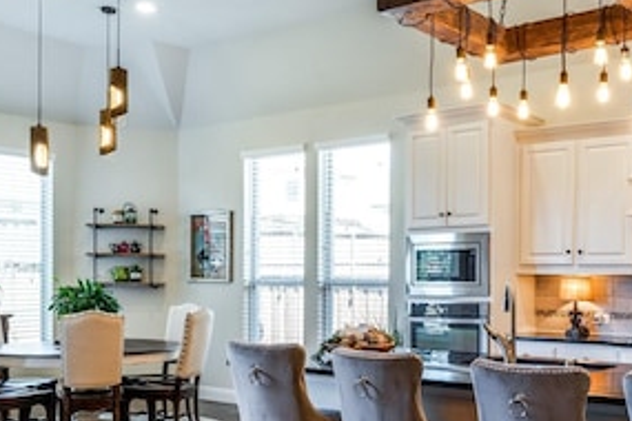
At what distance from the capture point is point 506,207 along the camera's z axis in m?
5.94

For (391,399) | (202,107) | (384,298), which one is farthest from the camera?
(202,107)

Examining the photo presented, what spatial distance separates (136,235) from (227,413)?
2.34 metres

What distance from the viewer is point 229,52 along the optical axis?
27.1 feet

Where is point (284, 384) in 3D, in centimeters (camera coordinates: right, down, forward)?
(-13, 77, 360)

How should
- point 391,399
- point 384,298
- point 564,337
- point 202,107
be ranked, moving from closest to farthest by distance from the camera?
point 391,399 < point 564,337 < point 384,298 < point 202,107

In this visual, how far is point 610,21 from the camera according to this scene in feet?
11.9

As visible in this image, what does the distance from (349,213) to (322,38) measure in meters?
1.56

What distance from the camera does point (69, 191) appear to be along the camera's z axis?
928 centimetres

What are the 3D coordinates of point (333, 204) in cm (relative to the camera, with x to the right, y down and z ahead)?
(18, -4, 787)

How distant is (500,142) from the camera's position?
593cm

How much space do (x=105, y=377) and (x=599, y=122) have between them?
3908 millimetres

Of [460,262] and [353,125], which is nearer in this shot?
[460,262]

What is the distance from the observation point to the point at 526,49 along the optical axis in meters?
3.96

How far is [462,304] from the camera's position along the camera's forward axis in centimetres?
597

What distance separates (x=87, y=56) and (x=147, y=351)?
357 centimetres

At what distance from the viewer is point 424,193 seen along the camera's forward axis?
6293mm

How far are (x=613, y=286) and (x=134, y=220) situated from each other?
17.2ft

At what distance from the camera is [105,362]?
5973 millimetres

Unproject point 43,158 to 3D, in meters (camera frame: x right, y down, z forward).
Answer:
(-2.03, -0.37, 6.66)

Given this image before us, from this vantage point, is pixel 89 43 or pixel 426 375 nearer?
pixel 426 375

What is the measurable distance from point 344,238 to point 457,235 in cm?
184

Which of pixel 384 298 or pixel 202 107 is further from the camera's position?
pixel 202 107
